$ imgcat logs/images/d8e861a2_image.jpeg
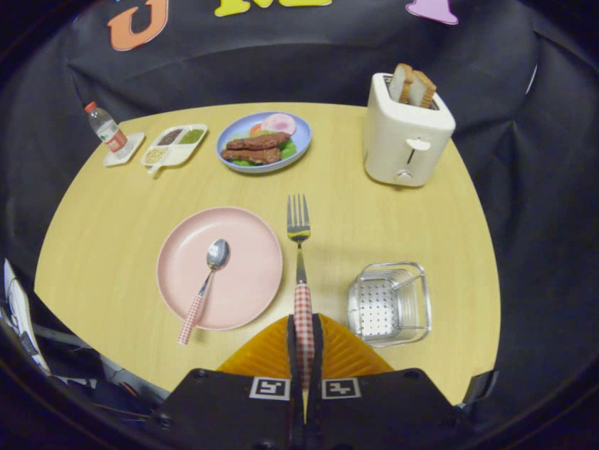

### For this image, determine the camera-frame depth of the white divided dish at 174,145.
46.8 centimeters.

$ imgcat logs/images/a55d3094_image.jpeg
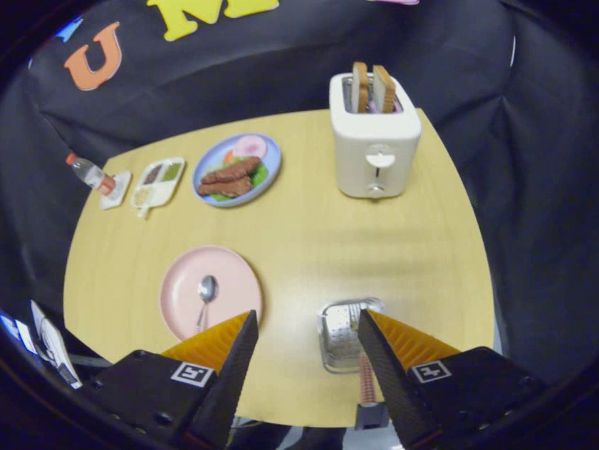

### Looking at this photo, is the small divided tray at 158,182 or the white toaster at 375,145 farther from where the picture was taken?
The small divided tray.

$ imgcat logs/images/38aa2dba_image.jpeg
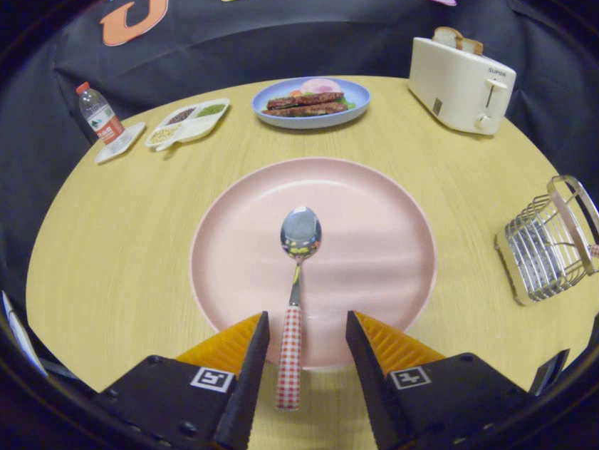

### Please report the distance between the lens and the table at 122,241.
23.5 centimeters.

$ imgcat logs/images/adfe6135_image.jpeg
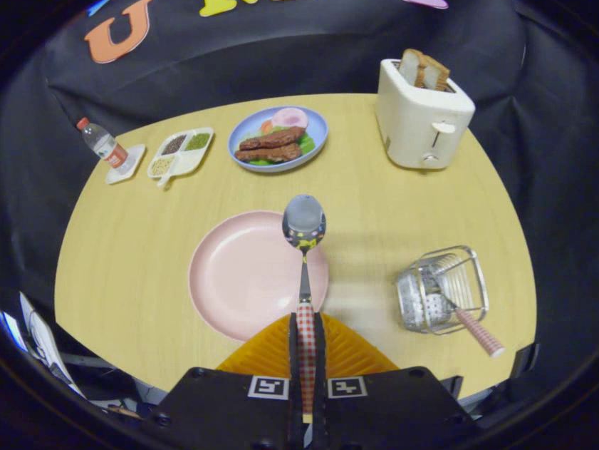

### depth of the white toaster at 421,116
26.0 centimeters.

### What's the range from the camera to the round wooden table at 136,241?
38.1 centimeters.

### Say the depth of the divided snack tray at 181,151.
45.3 centimeters.

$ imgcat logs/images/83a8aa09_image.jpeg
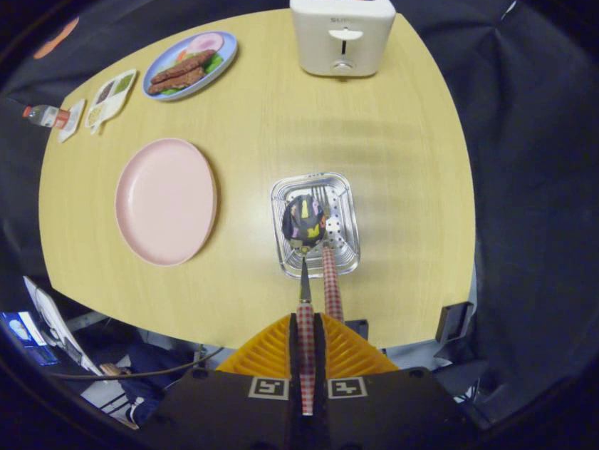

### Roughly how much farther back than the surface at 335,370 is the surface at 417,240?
22.6 centimeters.

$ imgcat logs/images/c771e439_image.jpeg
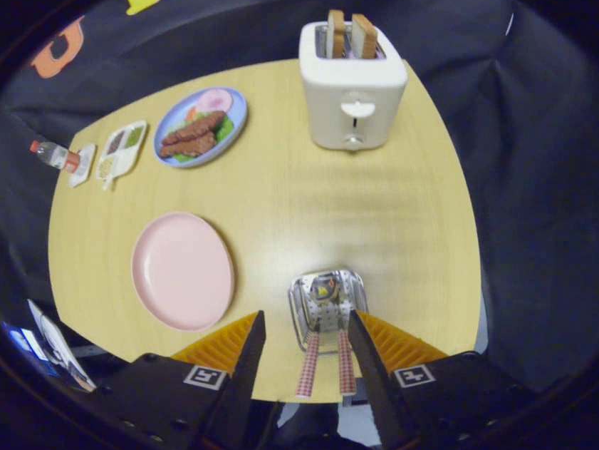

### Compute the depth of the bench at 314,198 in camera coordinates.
34.0 centimeters.

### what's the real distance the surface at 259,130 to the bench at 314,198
18.0 centimeters.

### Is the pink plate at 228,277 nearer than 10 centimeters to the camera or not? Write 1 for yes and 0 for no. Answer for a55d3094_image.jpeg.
0

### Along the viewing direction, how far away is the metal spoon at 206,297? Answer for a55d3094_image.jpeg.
35.2 centimeters.

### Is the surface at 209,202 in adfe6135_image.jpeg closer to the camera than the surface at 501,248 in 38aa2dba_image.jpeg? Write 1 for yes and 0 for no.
0

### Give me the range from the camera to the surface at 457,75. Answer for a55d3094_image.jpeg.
41.1 centimeters.

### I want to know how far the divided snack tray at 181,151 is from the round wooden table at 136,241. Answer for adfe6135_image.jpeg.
24.9 centimeters.

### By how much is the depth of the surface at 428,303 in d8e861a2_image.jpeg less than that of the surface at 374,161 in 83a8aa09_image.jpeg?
10.0 centimeters.

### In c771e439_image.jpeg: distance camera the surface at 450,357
6.2 centimeters.

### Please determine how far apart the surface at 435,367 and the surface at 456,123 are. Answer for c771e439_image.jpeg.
98.1 centimeters.

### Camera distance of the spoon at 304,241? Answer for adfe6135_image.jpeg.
17.5 centimeters.

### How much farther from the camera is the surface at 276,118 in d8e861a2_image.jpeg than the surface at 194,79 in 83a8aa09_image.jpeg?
21.3 centimeters.

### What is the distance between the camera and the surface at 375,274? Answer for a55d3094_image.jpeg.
33.5 centimeters.

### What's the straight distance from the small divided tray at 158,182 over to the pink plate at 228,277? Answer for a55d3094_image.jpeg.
35.5 centimeters.

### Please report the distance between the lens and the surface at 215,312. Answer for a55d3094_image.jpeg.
34.5 centimeters.

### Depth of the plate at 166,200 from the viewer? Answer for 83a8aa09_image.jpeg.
32.1 centimeters.

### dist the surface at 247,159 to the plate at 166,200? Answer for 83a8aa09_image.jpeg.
15.3 centimeters.

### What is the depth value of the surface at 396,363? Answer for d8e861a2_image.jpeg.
24.4 centimeters.

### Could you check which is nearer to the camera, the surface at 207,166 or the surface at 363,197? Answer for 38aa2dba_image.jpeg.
The surface at 363,197.

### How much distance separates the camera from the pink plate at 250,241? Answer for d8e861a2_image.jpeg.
34.9 centimeters.

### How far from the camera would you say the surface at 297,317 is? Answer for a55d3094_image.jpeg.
32.6 centimeters.

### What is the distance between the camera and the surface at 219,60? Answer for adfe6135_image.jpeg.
46.7 centimeters.

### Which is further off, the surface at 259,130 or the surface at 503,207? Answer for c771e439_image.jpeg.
The surface at 503,207.

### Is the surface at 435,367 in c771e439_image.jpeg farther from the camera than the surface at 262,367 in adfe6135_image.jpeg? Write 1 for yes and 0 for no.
0

